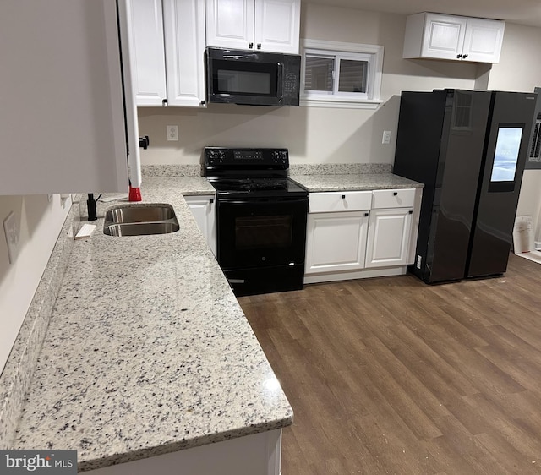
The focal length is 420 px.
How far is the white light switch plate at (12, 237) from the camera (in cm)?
96.0
